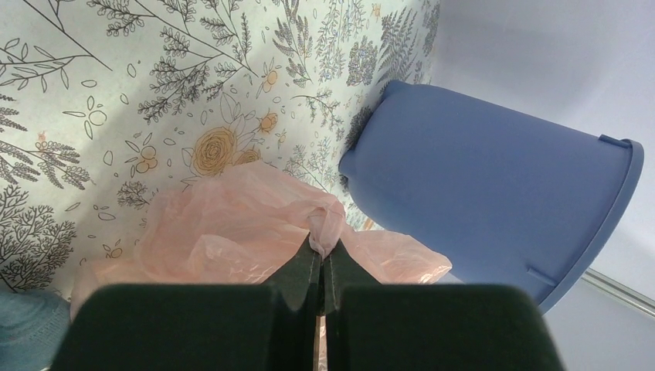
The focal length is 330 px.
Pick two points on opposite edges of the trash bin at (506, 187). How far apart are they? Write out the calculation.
Actual size ~ 19.6 cm
Edge pixels: (452, 271), (512, 109)
Apparent size = sqrt((512 - 452)**2 + (271 - 109)**2) = 173 px
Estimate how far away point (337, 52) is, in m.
0.31
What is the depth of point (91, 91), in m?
0.16
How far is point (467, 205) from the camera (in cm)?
34.4
